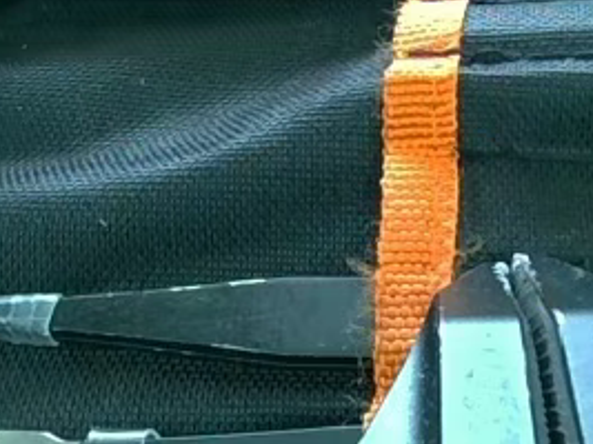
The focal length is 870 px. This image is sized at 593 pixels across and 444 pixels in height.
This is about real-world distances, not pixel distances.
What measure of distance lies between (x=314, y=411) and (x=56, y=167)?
52 millimetres

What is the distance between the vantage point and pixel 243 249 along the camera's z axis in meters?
0.12

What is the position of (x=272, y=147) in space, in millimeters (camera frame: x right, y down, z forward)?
(-3, -10, 118)

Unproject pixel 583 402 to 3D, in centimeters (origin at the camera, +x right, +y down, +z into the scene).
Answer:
(2.2, 1.4, 6.4)

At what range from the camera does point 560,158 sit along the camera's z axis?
0.364ft

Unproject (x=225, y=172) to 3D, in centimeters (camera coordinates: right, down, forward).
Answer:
(-0.9, -0.7, 11.8)

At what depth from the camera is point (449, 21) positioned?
119mm

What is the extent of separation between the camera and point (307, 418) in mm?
104

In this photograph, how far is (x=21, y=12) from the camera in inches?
5.70

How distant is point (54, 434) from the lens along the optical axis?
0.358ft

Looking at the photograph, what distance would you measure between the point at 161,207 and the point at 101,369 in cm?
2.2

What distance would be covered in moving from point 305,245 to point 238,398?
0.02m

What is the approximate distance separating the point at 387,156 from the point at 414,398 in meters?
0.05

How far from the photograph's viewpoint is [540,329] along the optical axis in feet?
0.24

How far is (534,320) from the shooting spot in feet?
0.25

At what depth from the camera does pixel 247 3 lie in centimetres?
14.2

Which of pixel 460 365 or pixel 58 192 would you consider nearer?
pixel 460 365

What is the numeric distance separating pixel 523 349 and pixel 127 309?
5.7 centimetres

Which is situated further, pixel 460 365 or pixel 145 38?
pixel 145 38

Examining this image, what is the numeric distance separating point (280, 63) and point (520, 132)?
4.1cm
